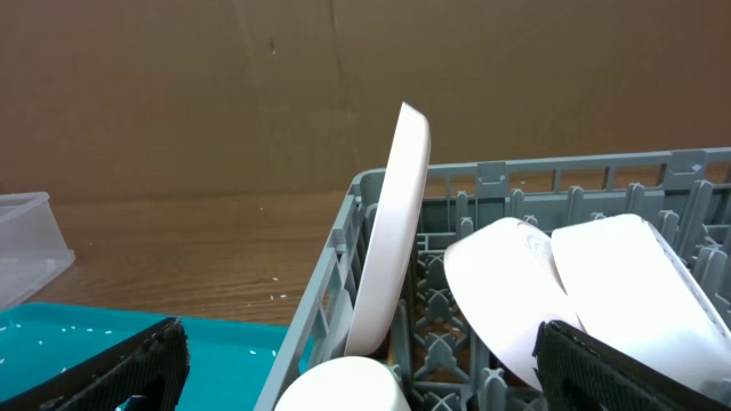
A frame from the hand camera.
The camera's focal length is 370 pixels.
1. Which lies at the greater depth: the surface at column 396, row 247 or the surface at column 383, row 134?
The surface at column 383, row 134 is the more distant one.
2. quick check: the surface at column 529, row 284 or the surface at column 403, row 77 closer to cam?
Closer: the surface at column 529, row 284
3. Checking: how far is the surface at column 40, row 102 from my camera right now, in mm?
Maybe 686 millimeters.
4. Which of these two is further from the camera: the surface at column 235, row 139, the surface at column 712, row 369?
My answer is the surface at column 235, row 139.
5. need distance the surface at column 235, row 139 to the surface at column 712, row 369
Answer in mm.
It comes to 642 millimeters.
